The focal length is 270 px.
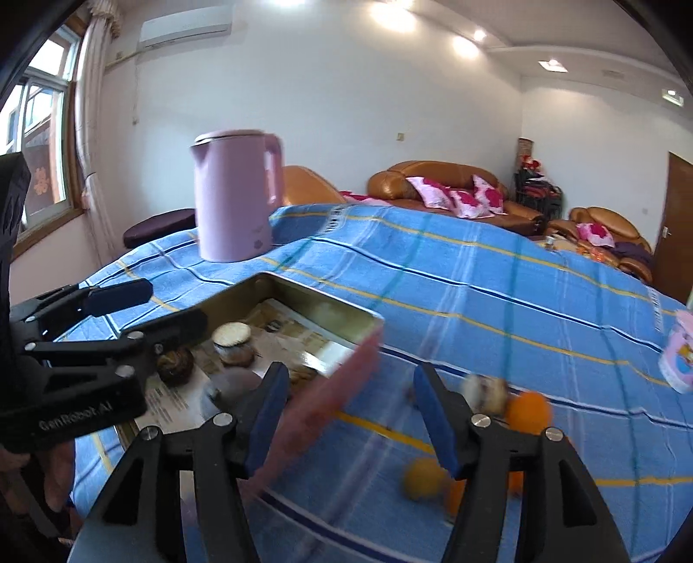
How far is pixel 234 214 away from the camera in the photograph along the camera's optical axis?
0.376 metres

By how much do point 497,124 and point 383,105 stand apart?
1986mm

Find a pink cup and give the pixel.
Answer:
[680, 359]

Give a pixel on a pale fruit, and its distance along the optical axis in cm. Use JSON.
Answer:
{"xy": [484, 392], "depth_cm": 15.9}

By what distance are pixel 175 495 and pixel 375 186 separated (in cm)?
258.8

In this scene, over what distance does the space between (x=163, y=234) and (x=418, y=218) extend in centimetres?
164.1

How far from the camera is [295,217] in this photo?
500 mm

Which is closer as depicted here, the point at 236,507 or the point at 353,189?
the point at 236,507

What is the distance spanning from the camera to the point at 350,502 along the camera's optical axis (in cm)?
12.1

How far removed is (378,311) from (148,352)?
9.21 inches

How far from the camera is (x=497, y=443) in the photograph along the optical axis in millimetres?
62

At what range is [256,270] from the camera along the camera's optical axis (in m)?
0.361

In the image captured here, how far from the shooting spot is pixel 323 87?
1.820 m

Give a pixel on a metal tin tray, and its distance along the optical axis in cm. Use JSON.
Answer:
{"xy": [320, 310], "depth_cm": 24.7}

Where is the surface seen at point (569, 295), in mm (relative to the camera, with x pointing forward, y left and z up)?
(285, -316, 5)

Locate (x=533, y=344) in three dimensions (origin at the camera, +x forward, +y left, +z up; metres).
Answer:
(0.236, -0.201, -0.050)

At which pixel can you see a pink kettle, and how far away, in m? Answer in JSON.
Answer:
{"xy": [236, 199], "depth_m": 0.367}

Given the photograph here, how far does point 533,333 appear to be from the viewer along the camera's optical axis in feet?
0.825

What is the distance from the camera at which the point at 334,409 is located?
0.170 metres

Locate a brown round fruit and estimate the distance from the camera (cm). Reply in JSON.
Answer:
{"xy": [175, 366], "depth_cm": 17.9}

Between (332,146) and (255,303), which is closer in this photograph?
(255,303)
